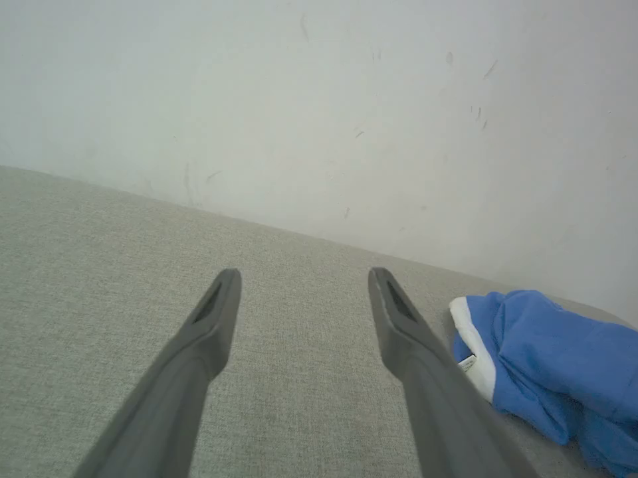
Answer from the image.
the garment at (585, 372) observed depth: 206 mm.
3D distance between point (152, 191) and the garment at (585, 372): 565 mm.
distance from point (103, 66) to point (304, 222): 364 mm.
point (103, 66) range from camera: 425 mm.
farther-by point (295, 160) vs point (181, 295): 261 mm.
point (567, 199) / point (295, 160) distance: 488 mm.
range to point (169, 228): 336 mm.
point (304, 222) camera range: 571 mm.
